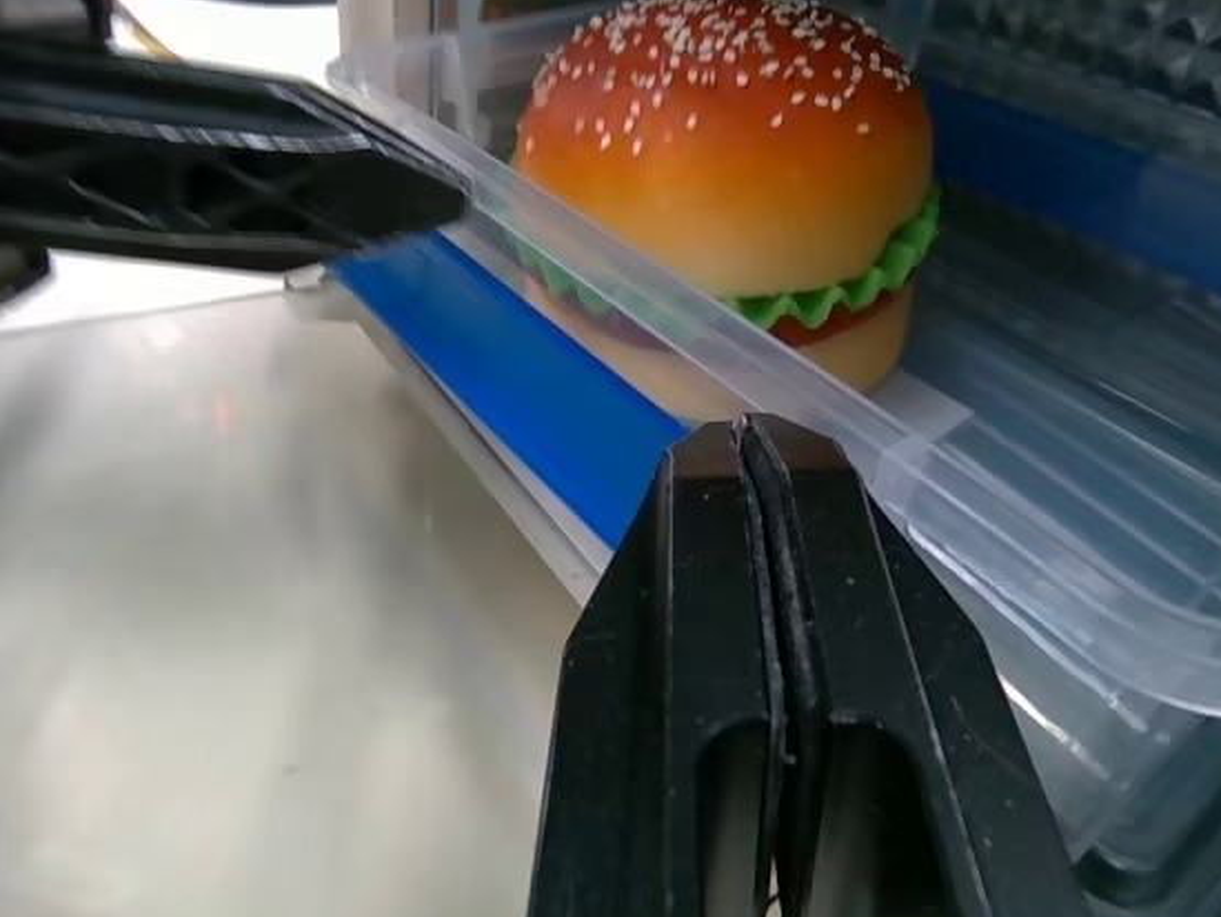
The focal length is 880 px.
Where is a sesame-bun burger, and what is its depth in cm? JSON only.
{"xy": [740, 132], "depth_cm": 16.3}
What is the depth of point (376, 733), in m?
0.180
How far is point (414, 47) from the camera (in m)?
0.209
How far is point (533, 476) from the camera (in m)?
0.159
